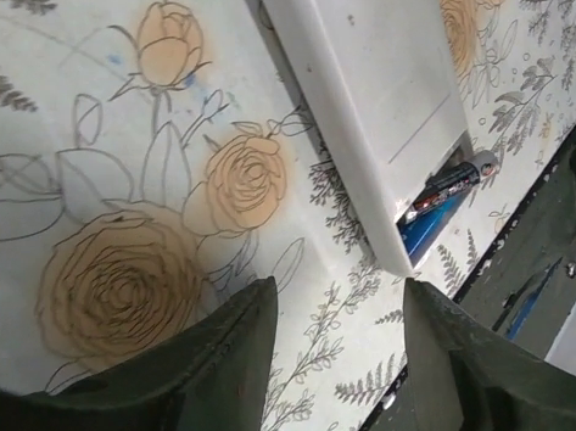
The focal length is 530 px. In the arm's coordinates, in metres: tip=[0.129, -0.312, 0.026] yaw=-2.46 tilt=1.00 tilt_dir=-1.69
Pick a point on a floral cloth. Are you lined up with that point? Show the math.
Floral cloth: pixel (82, 175)
Spot straight below the gripper: (293, 278)
Error right in the image ≈ -0.059 m
Error up in the image ≈ 0.038 m
Image right, in the arm's axes = (cos(yaw), sin(yaw)) = (cos(-2.46), sin(-2.46)) = (-0.777, -0.630)
Image up, in the arm's axes = (-sin(yaw), cos(yaw)) = (0.630, -0.777)
Move = error right × image right + error up × image up = -0.059 × (-0.777, -0.630) + 0.038 × (0.630, -0.777) = (0.070, 0.008) m
Goal = tip + move = (0.129, -0.312) + (0.070, 0.008) = (0.199, -0.304) m
Distance to move = √(0.070² + 0.008²) = 0.070 m
Lined up (within 0.02 m)? 0.070 ≥ 0.02, so no
